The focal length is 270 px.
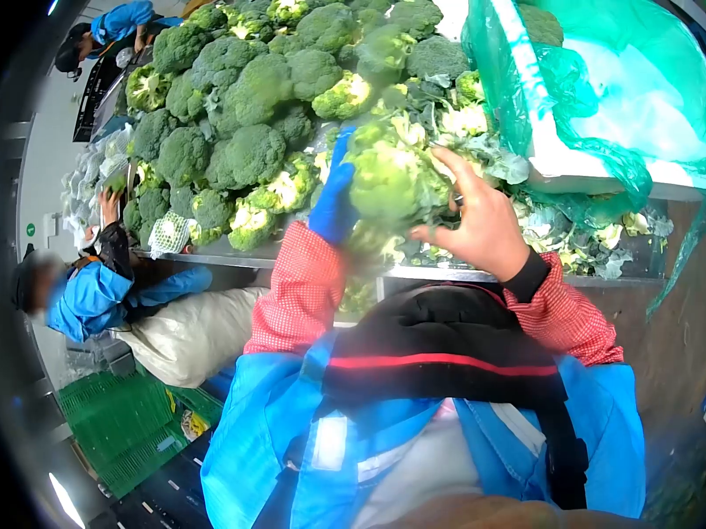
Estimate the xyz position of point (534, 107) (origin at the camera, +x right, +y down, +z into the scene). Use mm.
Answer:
(194, -175, 211)

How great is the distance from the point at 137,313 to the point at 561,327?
1.386 meters

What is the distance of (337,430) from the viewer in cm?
17.1

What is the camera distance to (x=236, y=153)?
1.406 ft

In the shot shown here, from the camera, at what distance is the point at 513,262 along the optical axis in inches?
9.72

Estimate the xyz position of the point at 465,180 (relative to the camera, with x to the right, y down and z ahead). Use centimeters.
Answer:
(10.7, -8.2, 23.7)

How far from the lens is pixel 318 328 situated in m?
0.374

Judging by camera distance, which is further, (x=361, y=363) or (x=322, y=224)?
(x=322, y=224)

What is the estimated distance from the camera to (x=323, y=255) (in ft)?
1.133

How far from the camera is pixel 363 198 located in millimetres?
300

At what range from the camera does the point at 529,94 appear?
0.210 metres

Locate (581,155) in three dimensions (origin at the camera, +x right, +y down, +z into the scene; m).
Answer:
(0.244, -0.121, 0.198)

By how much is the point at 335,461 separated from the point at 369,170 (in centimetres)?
27.3

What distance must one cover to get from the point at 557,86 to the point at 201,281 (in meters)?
1.371

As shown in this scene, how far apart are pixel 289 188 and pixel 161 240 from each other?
0.483 meters

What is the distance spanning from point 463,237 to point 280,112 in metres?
0.413

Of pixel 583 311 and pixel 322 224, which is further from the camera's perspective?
pixel 322 224

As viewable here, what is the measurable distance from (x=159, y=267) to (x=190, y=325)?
29.6cm

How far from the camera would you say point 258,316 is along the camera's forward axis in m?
0.369

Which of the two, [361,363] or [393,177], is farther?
[393,177]

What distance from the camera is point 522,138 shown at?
255mm
